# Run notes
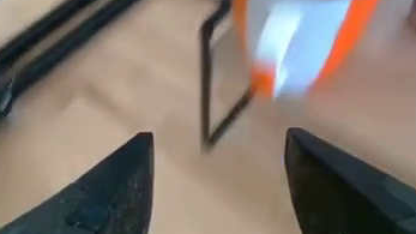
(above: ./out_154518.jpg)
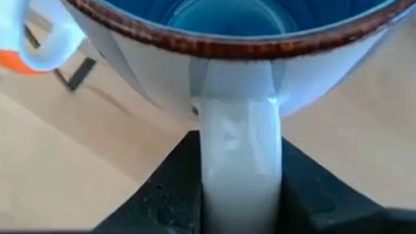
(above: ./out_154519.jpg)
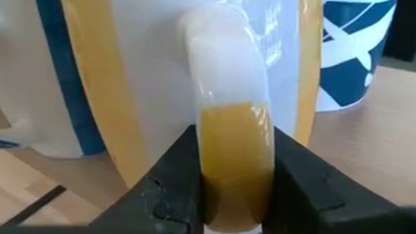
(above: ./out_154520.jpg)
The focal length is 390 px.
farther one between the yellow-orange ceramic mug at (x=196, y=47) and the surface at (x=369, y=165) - the surface at (x=369, y=165)
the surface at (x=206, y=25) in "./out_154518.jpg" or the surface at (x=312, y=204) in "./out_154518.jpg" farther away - the surface at (x=206, y=25) in "./out_154518.jpg"
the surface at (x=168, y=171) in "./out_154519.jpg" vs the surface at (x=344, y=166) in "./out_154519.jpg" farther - the surface at (x=344, y=166) in "./out_154519.jpg"
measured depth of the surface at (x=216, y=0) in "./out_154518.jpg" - 0.56 meters
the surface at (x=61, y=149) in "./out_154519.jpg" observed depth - 0.35 meters
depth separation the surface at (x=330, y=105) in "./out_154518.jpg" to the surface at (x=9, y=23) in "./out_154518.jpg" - 0.26 meters
